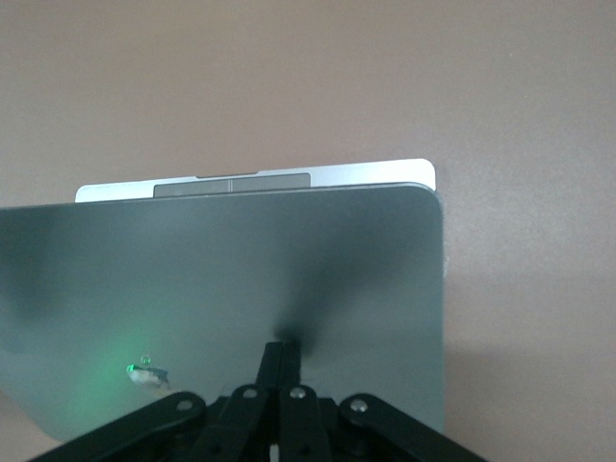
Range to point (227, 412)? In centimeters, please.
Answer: I'd estimate 10.8 centimeters.
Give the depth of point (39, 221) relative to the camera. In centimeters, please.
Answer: That's 15.5 centimeters.
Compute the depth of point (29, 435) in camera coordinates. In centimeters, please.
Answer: 31.2 centimeters.
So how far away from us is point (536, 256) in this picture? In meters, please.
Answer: Depth: 0.222 meters.
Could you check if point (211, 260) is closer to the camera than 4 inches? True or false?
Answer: False
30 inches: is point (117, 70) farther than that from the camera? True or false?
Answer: False
